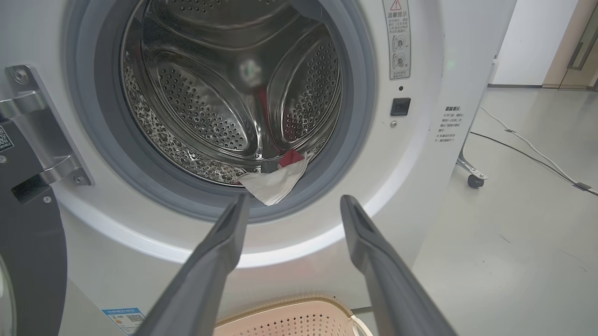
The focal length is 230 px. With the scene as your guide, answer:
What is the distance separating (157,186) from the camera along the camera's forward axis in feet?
0.944

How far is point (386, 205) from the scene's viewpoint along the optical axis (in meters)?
0.321

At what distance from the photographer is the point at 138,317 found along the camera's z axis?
0.415 meters

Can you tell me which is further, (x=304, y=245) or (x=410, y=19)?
(x=304, y=245)

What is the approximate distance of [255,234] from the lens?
1.153ft

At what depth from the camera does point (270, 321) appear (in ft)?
1.357

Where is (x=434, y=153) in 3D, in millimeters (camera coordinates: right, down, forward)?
(167, -34, 279)

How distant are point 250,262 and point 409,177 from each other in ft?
0.874

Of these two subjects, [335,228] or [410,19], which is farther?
[335,228]

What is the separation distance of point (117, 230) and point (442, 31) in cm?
44.9

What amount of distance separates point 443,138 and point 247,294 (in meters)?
0.392

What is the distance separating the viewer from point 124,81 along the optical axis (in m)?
0.284

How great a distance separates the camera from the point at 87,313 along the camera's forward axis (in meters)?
0.398

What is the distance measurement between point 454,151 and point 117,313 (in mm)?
614

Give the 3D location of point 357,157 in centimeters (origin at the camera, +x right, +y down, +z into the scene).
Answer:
(7.4, -3.0, 29.3)

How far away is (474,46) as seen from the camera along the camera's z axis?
21.5 centimetres

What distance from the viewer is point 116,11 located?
21.3 cm

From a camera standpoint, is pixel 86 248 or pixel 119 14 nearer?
pixel 119 14

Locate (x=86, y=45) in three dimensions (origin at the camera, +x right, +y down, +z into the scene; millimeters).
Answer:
(-202, -129, 203)

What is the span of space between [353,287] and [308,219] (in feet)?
0.678

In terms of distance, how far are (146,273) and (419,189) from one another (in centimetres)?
42.3
